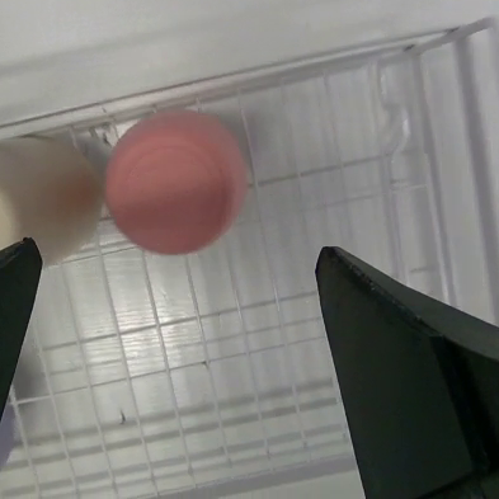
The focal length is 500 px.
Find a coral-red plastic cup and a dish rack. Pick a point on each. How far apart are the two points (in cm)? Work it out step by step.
Coral-red plastic cup: at (177, 187), depth: about 20.2 cm
Dish rack: at (174, 375), depth: about 37.2 cm
Difference in the image plane: about 13.8 cm
Depth difference = 37.2 - 20.2 = 17.0 cm
Distance = sqrt(difference in the image plane^2 + depth difference^2) = sqrt(13.8^2 + 17.0^2) = 21.9 cm
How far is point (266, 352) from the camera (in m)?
0.37
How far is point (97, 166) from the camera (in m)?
0.35
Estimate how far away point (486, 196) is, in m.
0.35
